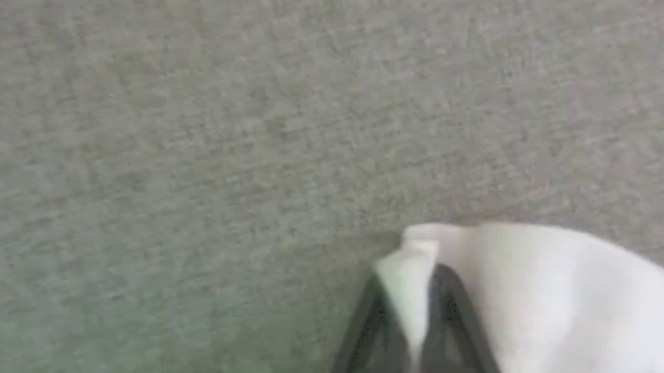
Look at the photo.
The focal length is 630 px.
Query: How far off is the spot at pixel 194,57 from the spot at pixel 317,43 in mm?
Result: 19 mm
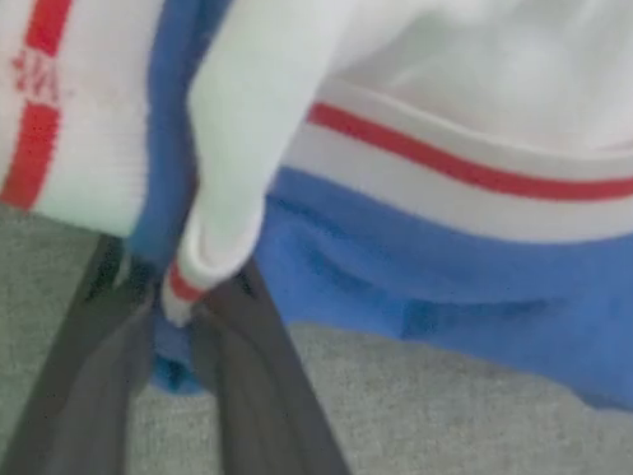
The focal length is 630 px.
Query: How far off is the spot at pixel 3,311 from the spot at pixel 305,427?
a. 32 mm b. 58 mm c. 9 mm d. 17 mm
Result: b
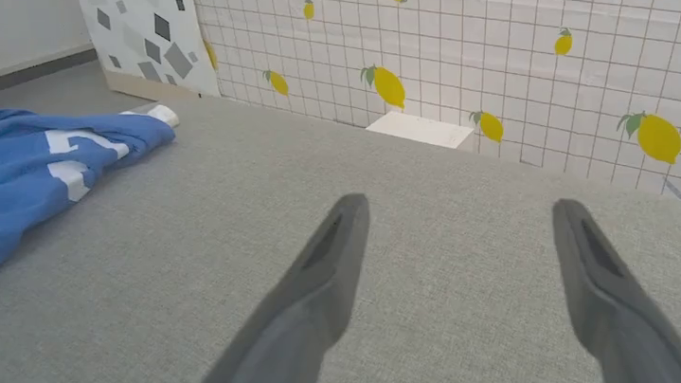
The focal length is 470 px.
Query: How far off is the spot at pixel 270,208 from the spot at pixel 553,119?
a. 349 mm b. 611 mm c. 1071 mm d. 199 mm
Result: b
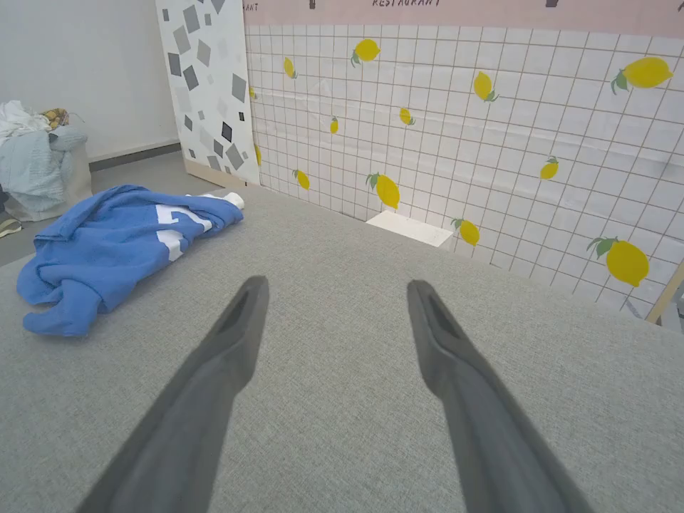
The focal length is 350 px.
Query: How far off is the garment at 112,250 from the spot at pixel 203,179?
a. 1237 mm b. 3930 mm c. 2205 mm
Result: a
